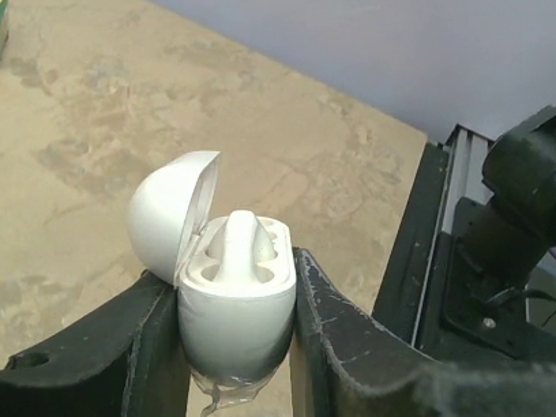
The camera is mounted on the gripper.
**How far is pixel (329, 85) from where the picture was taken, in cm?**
75.6 cm

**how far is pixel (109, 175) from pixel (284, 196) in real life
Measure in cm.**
15.4 cm

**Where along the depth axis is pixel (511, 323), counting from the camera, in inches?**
17.3 in

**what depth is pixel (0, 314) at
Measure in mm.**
310 mm

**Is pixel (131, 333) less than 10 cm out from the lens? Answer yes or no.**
Yes

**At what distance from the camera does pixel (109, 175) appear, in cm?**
43.2 cm

